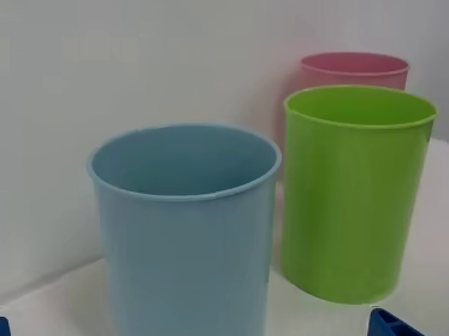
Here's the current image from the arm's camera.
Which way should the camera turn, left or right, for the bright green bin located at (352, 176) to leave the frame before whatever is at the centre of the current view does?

left

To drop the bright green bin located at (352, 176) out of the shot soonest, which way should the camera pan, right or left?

left

